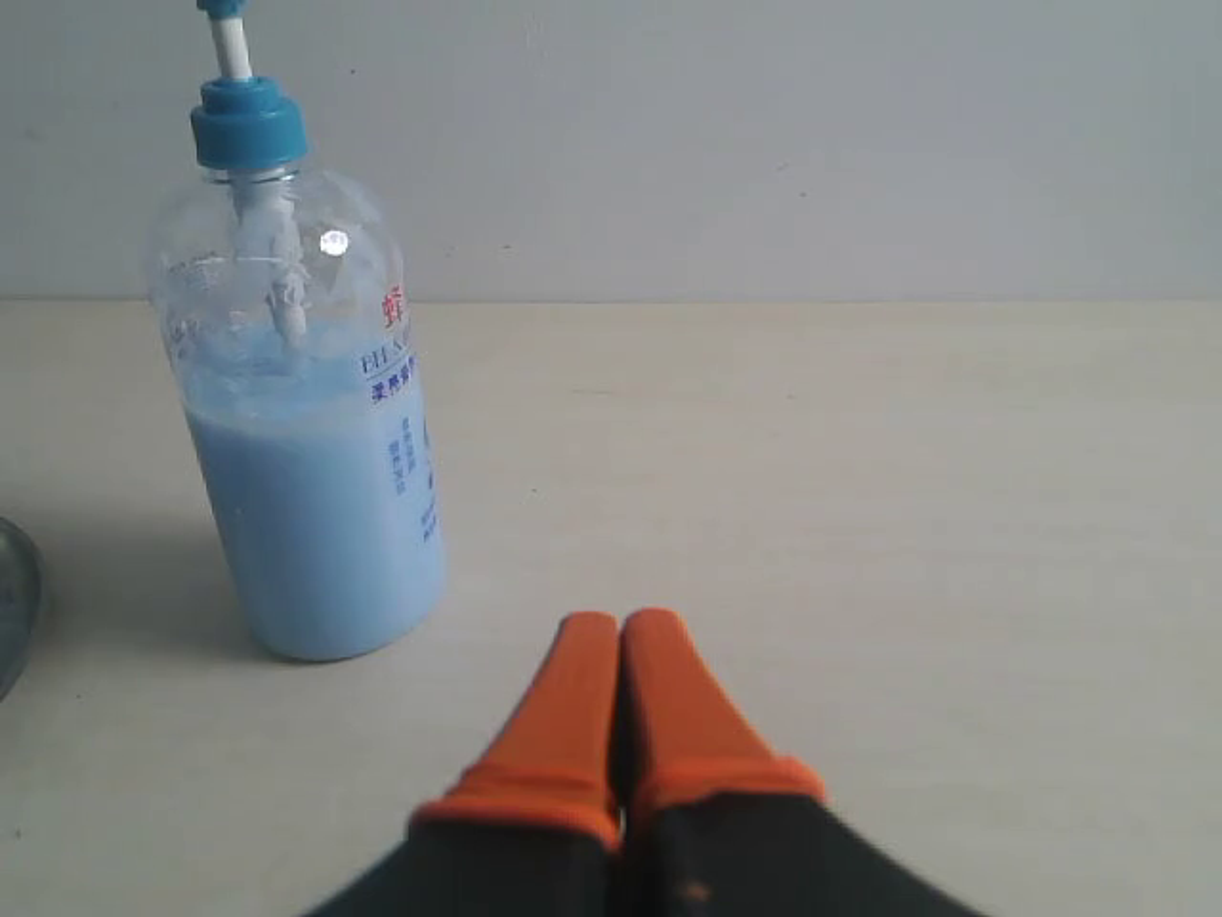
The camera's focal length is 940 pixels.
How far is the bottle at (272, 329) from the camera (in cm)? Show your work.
True span ≈ 8.2 cm
Opposite edges: (169, 359), (403, 293)
Apparent span = √((403 − 169)² + (359 − 293)²) = 243 px
Depth = focal length × true span / apparent span = 940 × 8.2 / 243 = 31.7 cm
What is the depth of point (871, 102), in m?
0.598
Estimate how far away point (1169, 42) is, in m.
0.568
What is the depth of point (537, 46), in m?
0.593
